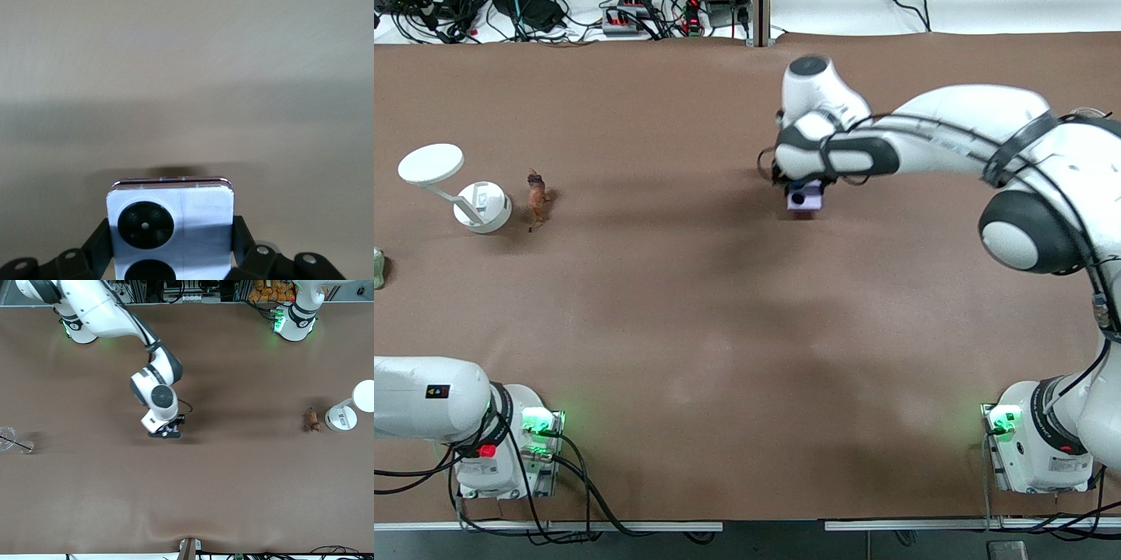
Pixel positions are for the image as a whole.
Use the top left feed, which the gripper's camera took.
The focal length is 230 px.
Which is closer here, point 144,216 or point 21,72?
point 144,216

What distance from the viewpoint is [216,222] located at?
0.13 meters

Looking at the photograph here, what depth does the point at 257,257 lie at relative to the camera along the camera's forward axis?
4.06 inches

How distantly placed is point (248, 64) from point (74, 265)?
156mm

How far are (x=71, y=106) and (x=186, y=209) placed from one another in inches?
4.28

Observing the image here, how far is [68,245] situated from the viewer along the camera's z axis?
0.18 m

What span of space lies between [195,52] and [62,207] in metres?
0.16

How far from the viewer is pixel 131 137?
0.548 feet

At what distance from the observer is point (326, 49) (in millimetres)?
160

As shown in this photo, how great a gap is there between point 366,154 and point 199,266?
158mm

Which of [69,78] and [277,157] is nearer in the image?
[69,78]

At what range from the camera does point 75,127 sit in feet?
0.54

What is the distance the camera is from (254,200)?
0.605ft

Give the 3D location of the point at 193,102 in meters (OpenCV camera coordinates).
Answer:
(0.003, -0.028, 0.164)

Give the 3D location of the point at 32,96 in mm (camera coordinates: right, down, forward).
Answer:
(-110, -32, 157)

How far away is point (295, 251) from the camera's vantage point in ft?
0.65

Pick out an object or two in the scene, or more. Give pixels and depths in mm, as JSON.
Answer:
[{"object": "pale lavender phone", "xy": [171, 218], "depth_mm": 126}]
